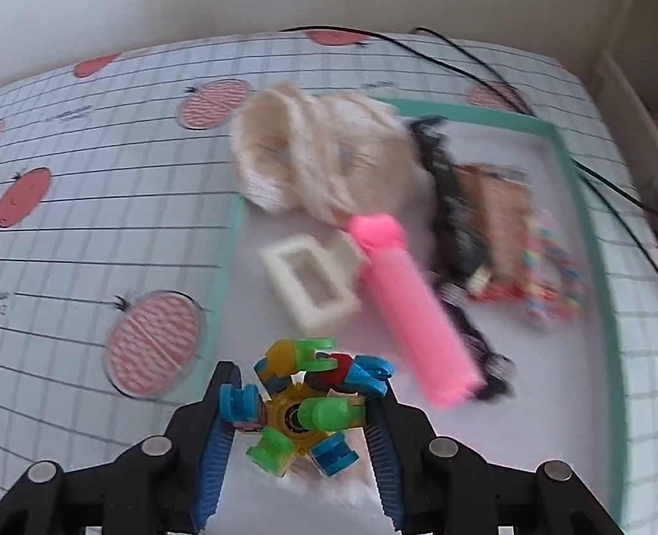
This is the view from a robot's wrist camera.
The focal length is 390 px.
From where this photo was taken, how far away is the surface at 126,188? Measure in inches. Close to 10.8 inches.
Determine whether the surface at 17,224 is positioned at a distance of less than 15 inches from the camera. yes
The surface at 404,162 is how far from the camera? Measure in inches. Estimated at 9.3 inches.
